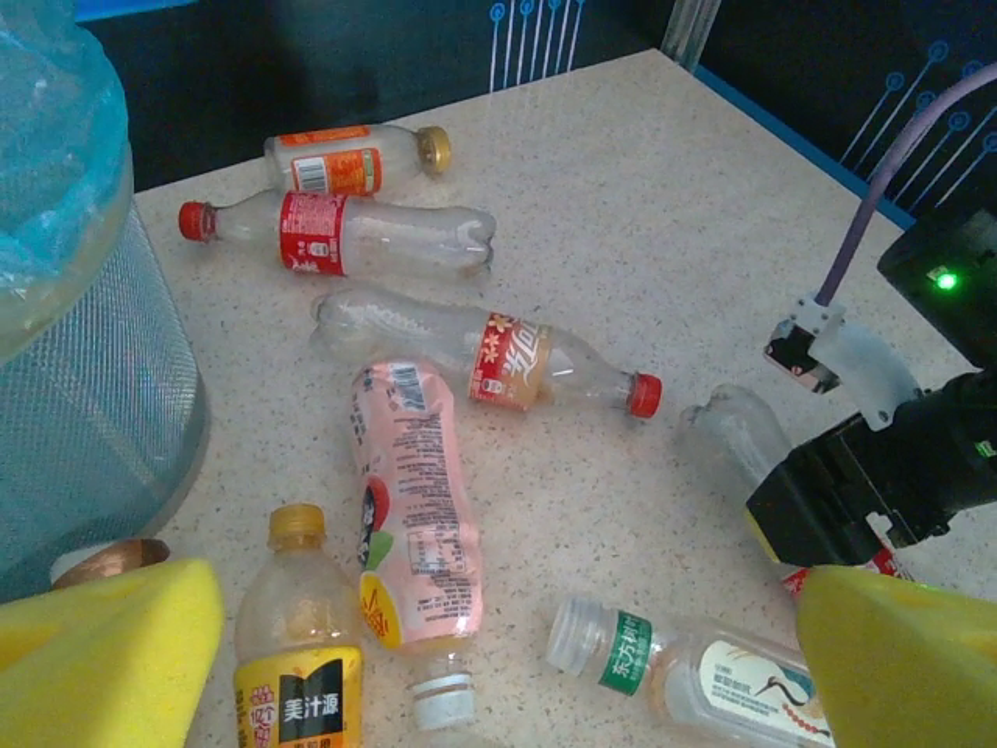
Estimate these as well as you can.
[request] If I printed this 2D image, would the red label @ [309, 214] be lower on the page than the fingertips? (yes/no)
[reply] No.
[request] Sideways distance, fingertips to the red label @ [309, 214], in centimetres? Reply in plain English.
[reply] The left/right displacement of the red label @ [309, 214] relative to the tool tip is 15.0 cm left.
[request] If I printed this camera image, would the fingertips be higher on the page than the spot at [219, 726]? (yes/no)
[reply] Yes.
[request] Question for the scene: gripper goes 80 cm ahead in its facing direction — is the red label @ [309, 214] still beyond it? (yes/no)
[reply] no
